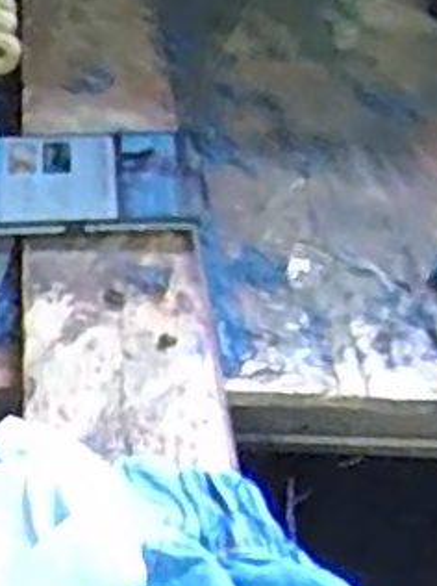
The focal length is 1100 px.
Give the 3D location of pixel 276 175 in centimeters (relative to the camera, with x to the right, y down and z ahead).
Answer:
(3.5, -7.2, 67.4)

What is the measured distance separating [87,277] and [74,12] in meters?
0.258

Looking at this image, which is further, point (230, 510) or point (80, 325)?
point (80, 325)

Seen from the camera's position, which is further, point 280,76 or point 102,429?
point 280,76

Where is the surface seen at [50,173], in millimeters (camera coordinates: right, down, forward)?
(-91, -65, 592)

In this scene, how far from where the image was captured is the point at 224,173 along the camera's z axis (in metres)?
0.663

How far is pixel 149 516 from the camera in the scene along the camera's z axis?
424 millimetres

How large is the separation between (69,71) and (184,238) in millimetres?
172

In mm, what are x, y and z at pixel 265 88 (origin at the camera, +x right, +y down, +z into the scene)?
(31, -137, 743)

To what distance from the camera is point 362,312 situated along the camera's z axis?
1.967ft

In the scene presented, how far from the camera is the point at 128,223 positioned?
571 mm

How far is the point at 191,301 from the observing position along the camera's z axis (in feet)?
1.813

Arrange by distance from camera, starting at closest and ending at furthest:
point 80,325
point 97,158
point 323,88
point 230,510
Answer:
point 230,510 → point 80,325 → point 97,158 → point 323,88

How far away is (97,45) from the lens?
2.334 ft

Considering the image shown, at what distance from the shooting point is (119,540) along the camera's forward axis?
401 millimetres

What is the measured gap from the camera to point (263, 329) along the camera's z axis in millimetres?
578

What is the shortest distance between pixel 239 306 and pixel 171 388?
92 millimetres

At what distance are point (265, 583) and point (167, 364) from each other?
12.7 centimetres

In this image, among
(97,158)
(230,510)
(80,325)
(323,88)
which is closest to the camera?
(230,510)

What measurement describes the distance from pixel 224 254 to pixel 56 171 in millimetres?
105

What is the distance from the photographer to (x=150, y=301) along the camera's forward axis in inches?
21.50

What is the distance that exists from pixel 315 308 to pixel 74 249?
13.5 cm
